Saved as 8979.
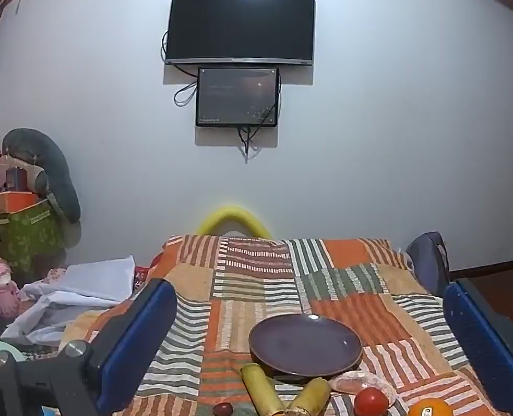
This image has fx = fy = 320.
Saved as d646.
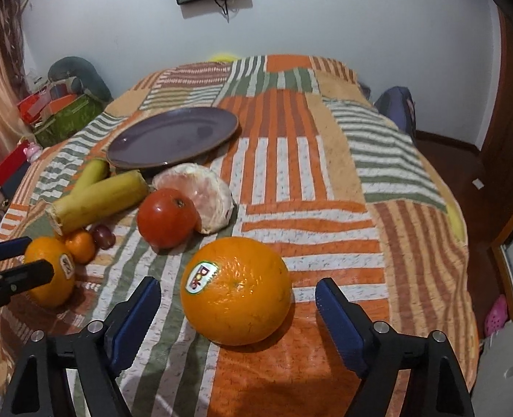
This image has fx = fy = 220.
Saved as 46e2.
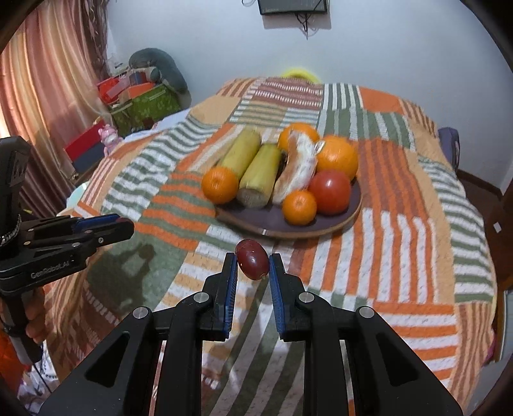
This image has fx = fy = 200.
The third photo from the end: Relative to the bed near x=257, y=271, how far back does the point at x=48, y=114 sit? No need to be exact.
0.7m

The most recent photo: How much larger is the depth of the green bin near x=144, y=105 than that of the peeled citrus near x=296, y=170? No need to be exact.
0.9m

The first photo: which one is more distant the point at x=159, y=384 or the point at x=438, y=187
The point at x=438, y=187

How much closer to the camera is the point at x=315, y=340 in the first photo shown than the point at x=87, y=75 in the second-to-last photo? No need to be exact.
0.5m

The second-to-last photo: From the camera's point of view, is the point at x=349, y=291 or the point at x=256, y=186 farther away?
The point at x=256, y=186

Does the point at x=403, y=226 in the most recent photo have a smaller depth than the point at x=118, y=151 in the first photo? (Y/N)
Y

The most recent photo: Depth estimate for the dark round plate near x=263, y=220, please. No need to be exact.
0.2m

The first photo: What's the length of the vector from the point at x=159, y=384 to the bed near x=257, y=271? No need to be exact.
0.4m

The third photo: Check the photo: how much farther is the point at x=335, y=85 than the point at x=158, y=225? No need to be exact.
0.2m

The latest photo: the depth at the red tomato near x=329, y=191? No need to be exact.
0.2m

